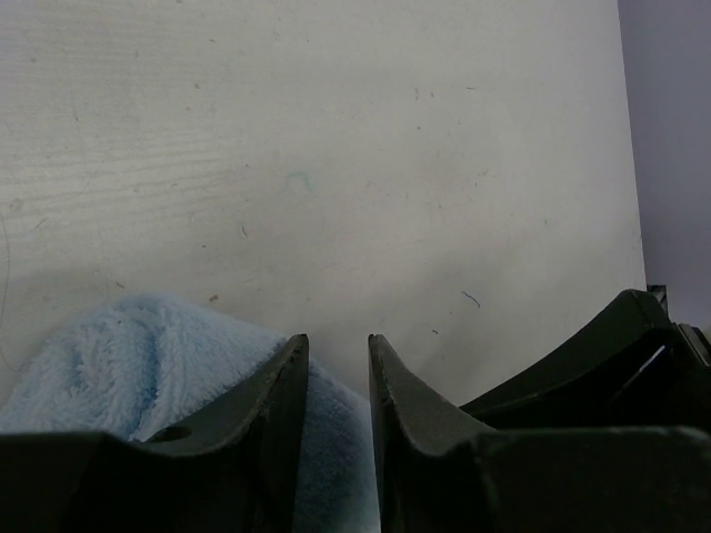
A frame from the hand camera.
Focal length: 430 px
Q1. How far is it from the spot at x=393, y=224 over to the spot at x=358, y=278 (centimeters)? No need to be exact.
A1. 4

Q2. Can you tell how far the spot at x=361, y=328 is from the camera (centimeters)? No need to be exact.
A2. 22

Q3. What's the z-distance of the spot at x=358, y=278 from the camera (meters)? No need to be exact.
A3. 0.21

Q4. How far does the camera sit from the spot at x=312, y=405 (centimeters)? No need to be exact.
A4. 14

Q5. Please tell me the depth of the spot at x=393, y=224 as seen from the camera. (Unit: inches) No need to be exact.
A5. 9

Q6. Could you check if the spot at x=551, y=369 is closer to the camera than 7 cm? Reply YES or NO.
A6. NO

